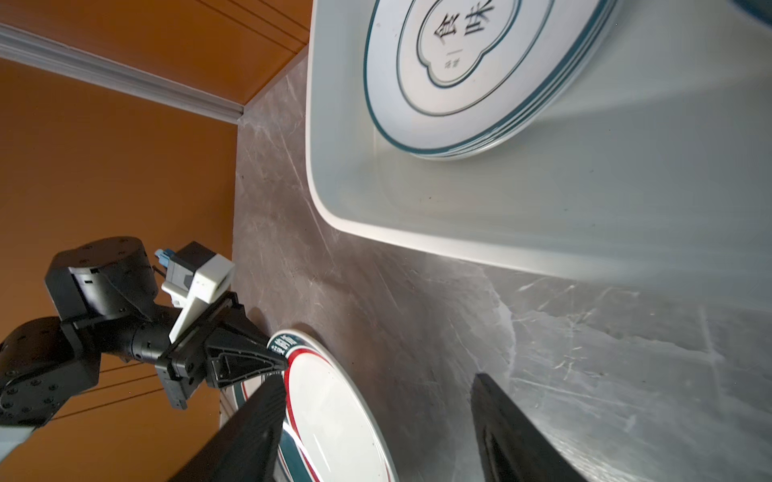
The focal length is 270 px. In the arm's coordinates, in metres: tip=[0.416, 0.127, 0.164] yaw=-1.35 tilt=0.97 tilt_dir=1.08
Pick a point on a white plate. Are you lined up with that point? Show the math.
White plate: pixel (443, 107)
Spot straight below the gripper: (527, 322)
Gap right in the image ~ -0.043 m
Gap up in the image ~ 0.157 m
Image right, in the arm's axes = (cos(yaw), sin(yaw)) = (cos(-1.35), sin(-1.35)) = (0.219, -0.976)
Image up, in the arm's axes = (-sin(yaw), cos(yaw)) = (0.976, 0.219)
Move = gap right * image right + gap up * image up = -0.043 * (0.219, -0.976) + 0.157 * (0.976, 0.219) = (0.144, 0.076) m
Target = tip + move = (0.416, 0.127) + (0.144, 0.076) = (0.560, 0.203) m
Length of the move = sqrt(0.144**2 + 0.076**2) = 0.163 m
Lined up (within 0.02 m)? 0.163 >= 0.02, so no
